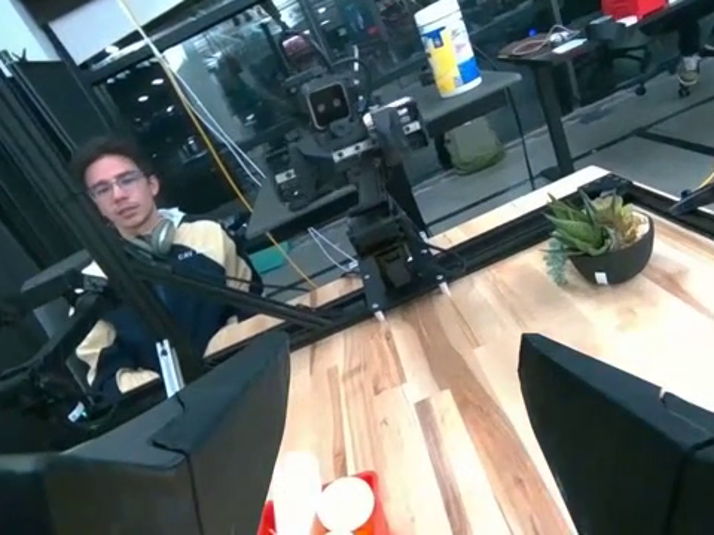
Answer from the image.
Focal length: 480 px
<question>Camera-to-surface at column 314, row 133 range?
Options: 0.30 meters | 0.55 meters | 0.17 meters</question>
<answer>0.55 meters</answer>
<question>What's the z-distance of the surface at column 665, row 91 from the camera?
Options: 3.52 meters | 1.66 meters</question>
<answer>3.52 meters</answer>
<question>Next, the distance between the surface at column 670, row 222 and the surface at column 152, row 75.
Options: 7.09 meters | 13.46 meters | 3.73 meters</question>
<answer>3.73 meters</answer>
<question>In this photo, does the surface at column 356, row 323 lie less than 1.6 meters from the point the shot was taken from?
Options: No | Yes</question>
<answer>Yes</answer>
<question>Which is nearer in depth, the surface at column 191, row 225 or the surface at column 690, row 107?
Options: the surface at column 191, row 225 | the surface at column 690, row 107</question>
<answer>the surface at column 191, row 225</answer>
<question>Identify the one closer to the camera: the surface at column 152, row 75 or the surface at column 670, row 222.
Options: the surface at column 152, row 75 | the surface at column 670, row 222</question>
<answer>the surface at column 670, row 222</answer>
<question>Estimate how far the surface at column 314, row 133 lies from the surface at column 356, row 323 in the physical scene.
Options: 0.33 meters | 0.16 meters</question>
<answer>0.33 meters</answer>
